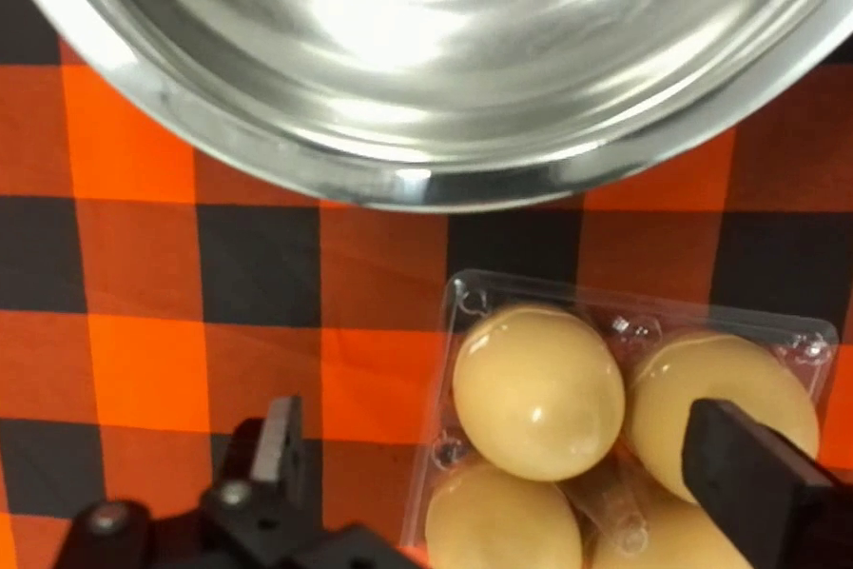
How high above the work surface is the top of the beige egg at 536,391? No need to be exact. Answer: 58mm.
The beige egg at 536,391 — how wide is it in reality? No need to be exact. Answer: 46mm.
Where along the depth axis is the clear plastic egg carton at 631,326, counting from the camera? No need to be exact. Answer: 215mm.
